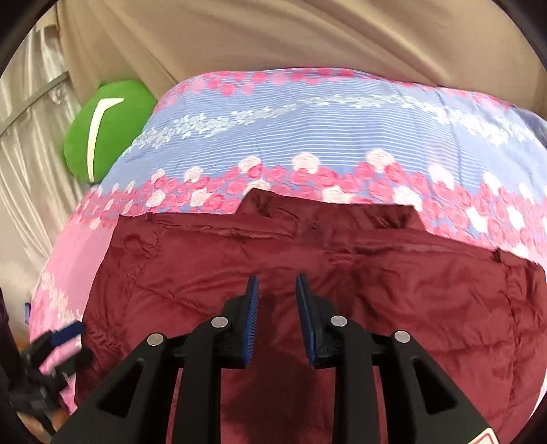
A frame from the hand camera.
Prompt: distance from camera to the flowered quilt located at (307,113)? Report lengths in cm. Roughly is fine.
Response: 33

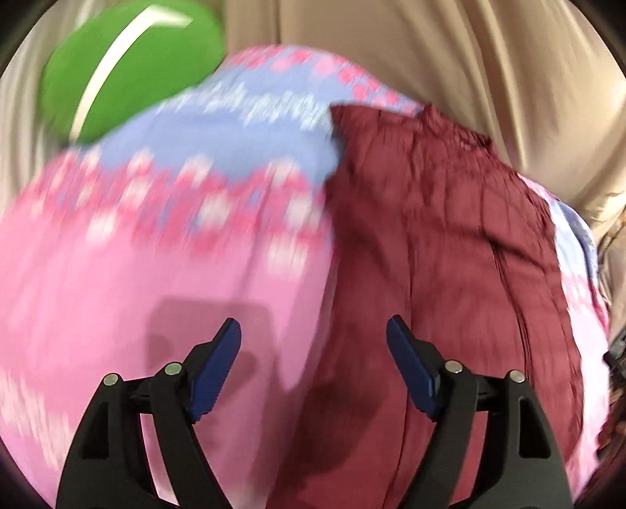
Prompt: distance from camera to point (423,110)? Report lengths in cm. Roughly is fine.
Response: 38

